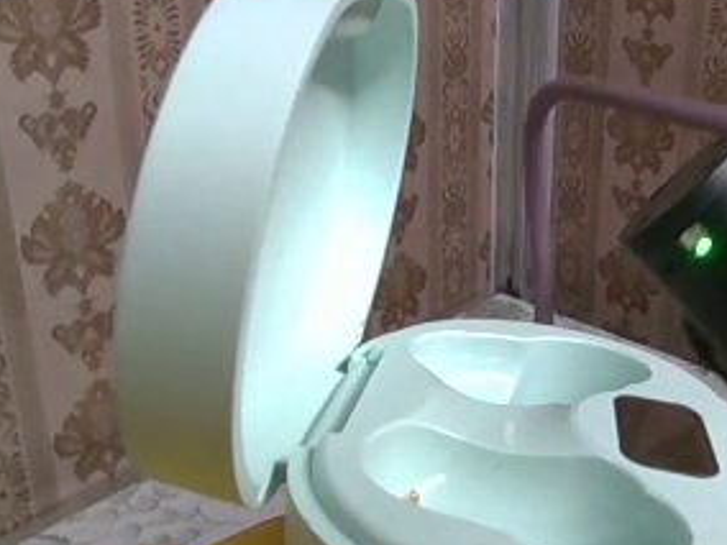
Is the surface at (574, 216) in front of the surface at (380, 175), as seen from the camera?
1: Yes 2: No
2
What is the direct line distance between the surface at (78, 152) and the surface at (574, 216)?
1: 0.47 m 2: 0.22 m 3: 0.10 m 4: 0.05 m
1
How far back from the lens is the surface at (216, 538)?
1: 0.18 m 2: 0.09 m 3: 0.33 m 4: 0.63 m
4
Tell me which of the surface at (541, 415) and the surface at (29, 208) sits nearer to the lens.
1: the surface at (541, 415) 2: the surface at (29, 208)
1
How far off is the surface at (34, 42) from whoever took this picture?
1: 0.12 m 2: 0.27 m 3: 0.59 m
3
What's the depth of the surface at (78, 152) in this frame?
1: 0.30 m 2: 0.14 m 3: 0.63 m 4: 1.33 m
3
